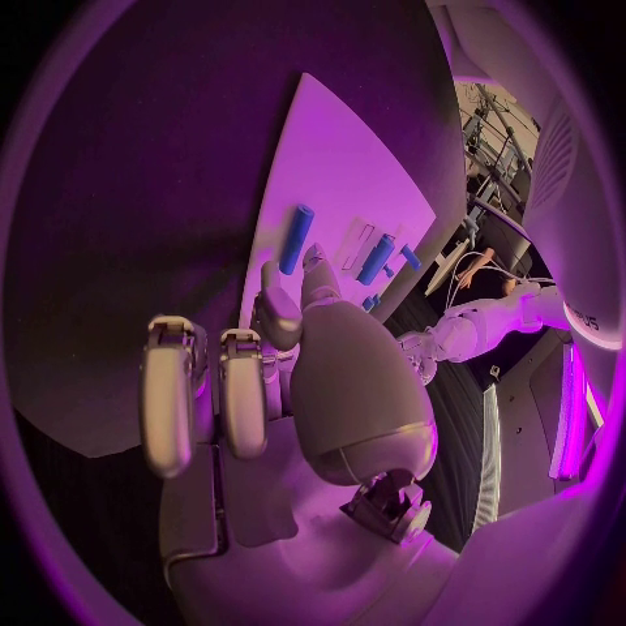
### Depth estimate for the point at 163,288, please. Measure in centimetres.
10.6 cm

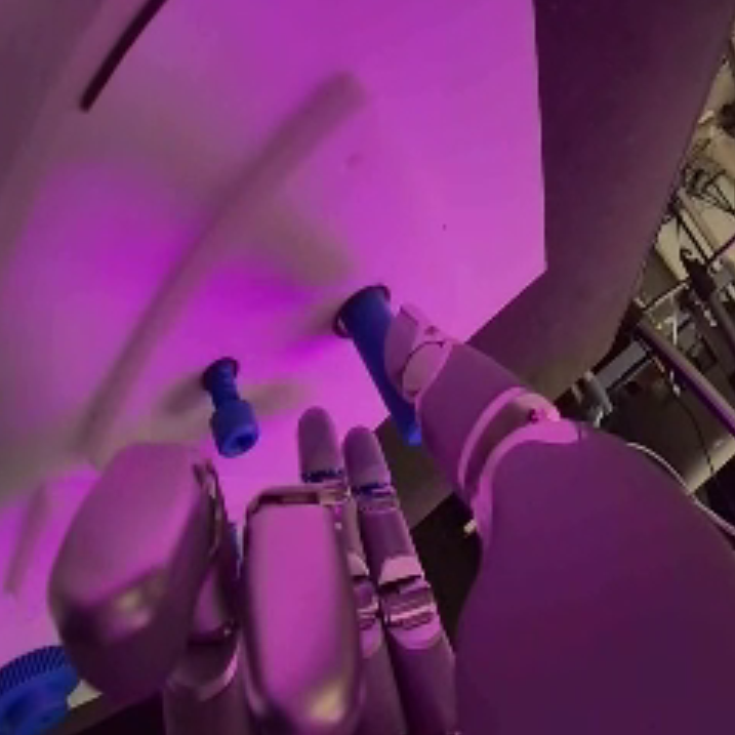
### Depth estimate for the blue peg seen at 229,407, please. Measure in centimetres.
12.2 cm

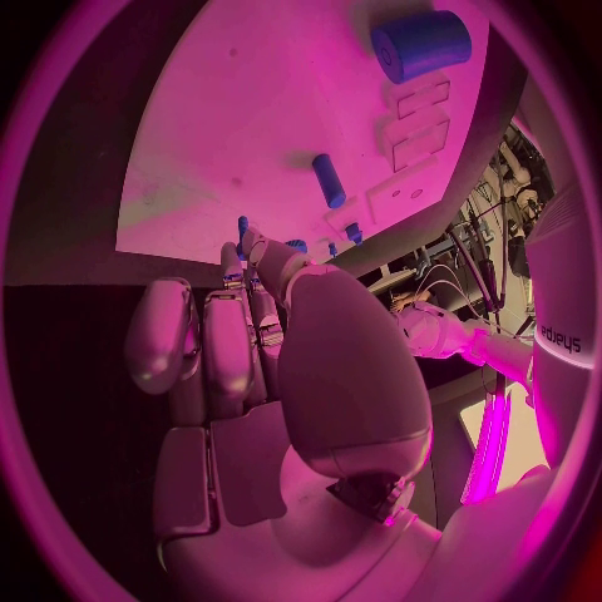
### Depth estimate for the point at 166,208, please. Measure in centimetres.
12.5 cm

